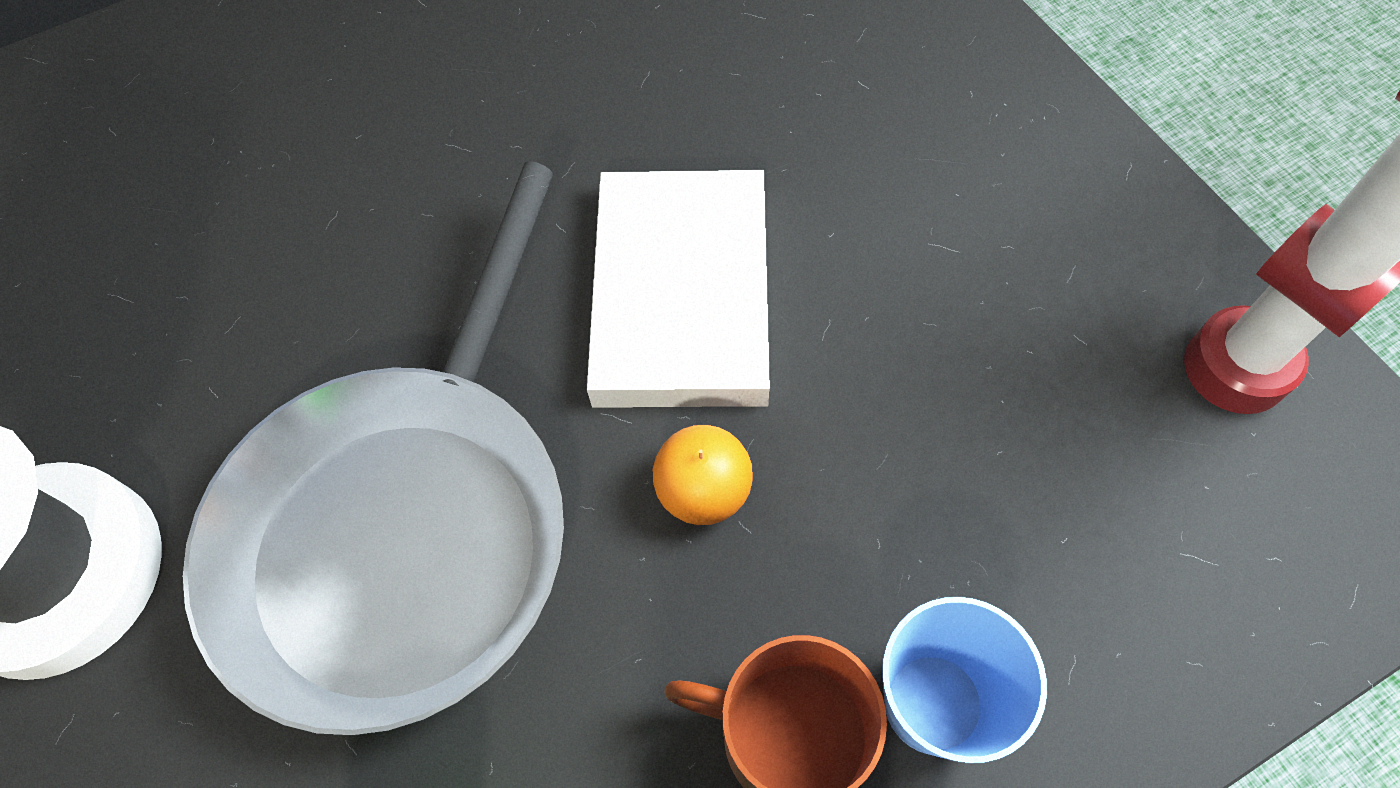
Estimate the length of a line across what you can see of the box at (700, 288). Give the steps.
True size ≈ 12.5 cm
Opposite edges: (593, 289), (766, 288)
Size in pixels = √((766 − 593)² + (289 − 288)²) = 173 px
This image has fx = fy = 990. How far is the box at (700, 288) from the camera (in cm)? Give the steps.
Depth = focal length × true size ÷ size in pixels = 990 × 12.5 ÷ 173 = 71.5 cm
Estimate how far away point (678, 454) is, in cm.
63.2
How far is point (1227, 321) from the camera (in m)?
0.688
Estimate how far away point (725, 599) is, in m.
0.649
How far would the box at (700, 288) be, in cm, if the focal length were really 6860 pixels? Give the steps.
Depth = focal length × true size ÷ size in pixels = 6860 × 12.5 ÷ 173 = 495.7 cm
